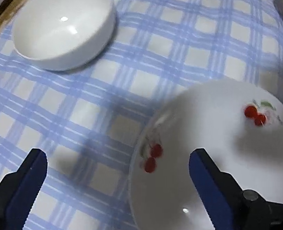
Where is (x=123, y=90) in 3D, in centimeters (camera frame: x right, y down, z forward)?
(-2.1, -2.9, 24.6)

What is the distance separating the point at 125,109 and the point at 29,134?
12.0 cm

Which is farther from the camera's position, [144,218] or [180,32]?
[180,32]

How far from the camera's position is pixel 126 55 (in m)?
0.259

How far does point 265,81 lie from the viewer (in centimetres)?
23.9

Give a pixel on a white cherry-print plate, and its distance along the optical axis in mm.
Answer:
[255,163], 206 mm

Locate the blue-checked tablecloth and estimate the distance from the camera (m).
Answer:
(174, 13), 0.280 m

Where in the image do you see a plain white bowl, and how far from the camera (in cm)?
(66, 24), 28.1 cm

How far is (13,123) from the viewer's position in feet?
0.780

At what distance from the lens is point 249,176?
20.3 cm

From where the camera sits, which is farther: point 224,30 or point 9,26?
point 9,26

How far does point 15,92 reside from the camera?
0.842 ft

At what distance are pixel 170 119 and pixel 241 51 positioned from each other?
14.1cm

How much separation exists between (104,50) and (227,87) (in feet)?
0.521

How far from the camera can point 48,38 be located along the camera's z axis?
0.891ft

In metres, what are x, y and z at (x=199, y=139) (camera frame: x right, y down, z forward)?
(0.061, 0.026, 0.219)

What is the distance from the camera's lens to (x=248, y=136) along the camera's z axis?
0.213 meters

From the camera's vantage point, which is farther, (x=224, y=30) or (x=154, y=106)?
(x=224, y=30)

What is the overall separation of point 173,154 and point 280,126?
0.125 metres

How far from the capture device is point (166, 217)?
18.9cm
